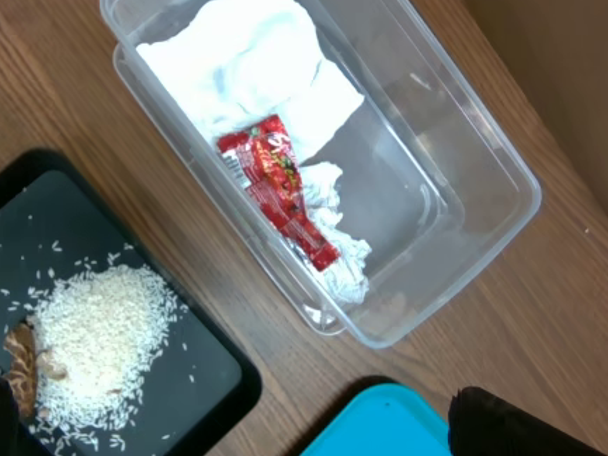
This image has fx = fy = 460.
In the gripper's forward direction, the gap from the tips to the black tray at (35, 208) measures 0.285m.
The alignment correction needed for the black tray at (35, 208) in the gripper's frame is 0.169m left and 0.068m down.
